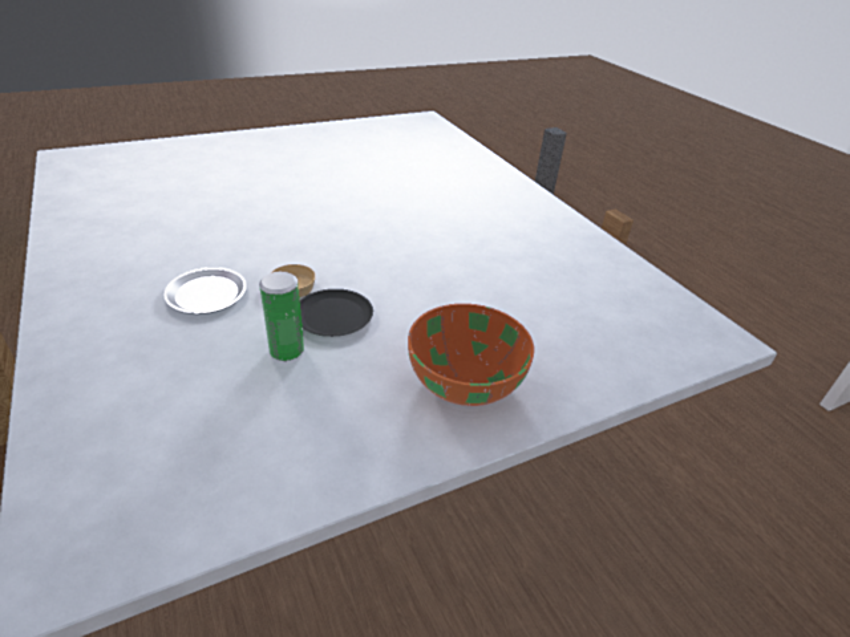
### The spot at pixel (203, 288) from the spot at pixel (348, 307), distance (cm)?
26

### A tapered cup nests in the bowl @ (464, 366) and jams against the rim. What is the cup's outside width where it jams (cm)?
17

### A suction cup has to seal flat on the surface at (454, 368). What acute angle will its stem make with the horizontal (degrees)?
88

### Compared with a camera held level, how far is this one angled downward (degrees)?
38

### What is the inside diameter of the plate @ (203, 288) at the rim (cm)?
13

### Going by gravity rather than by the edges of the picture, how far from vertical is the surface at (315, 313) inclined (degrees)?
90

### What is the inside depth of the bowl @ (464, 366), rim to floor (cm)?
8

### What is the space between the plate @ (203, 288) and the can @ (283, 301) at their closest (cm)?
12

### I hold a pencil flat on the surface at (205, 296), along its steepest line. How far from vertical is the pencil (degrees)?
90

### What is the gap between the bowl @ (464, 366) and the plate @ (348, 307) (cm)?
11

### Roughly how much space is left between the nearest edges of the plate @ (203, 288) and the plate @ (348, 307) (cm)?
10

